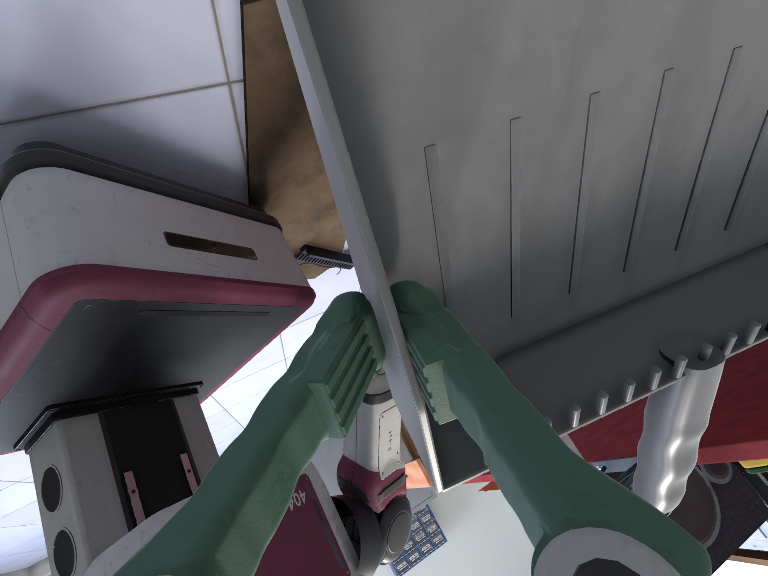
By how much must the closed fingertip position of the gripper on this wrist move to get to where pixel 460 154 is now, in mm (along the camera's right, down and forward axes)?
(24, -54, -12)

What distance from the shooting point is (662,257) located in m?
0.187

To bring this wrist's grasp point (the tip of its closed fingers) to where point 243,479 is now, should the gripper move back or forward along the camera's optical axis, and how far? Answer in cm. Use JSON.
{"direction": "back", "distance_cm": 5.8}

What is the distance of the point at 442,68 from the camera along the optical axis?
0.108 m

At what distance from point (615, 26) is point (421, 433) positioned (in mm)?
138

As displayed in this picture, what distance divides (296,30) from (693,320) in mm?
202

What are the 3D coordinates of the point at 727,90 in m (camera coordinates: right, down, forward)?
(0.128, -0.074, 0.145)

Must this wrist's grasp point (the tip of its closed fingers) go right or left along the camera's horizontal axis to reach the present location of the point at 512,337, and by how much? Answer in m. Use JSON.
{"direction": "right", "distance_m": 0.060}

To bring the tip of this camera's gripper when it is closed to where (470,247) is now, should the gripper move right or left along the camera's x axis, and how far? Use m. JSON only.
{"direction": "right", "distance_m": 0.032}

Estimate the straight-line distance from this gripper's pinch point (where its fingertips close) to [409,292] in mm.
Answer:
21

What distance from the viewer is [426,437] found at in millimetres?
121

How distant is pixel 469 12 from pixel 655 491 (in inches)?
9.40

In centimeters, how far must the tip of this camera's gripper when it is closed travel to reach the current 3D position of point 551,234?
7.7

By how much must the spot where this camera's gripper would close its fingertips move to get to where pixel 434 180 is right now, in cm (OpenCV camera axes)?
(1.6, -4.6, -1.1)

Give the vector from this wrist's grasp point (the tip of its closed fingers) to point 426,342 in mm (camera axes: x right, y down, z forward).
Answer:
(10, 3, -35)

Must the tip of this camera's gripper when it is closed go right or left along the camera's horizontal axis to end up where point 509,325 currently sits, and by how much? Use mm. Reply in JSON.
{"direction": "right", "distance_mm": 56}

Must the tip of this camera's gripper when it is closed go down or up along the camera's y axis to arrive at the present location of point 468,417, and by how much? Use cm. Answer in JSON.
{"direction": "down", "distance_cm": 1.8}

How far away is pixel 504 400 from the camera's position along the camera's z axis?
0.260 feet

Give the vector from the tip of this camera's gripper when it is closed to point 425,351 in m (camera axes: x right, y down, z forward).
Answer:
(0.010, 0.004, -0.038)

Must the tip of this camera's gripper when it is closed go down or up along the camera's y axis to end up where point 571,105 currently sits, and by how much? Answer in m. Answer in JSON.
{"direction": "up", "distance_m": 0.072}
